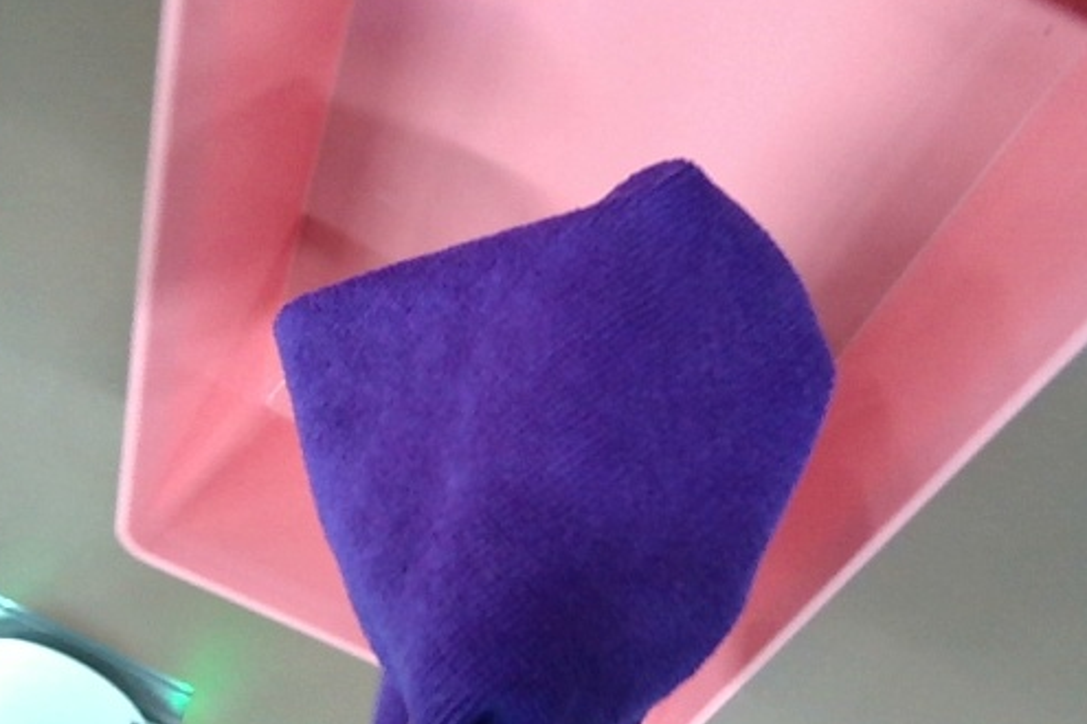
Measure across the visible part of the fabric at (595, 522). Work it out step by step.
Physical size ≈ 8.2 cm
Endpoints: (356, 611), (813, 442)
Size in pixels = sqrt((813 - 356)^2 + (611 - 442)^2) = 487 px
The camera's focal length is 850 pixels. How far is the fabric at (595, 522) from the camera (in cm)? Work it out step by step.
Distance = focal length * physical size / size in pixels = 850 * 8.2 / 487 = 14.3 cm
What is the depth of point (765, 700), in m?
0.464
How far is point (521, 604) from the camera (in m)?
0.128
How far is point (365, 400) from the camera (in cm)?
14.5
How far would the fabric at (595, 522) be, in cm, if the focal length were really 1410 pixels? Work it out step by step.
Distance = focal length * physical size / size in pixels = 1410 * 8.2 / 487 = 23.7 cm
